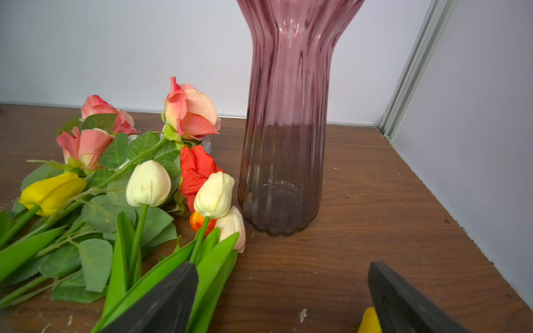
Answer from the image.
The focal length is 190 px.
How far to the side of the end effector does the plain vase at (285, 173) lie? Report lengths in inches. Reply in plain English.
Answer:
0.2 inches right, more or less.
Suppose you drive the end effector forward by 6.4 inches. Would you still come up short of the plain vase at (285, 173)? True or false?
Answer:
False
The plain vase at (285, 173): how far above or below the gripper axis, as the wrist camera sees it? Report lengths in inches. Reply in plain English.
Answer:
The plain vase at (285, 173) is 0.2 inches up.
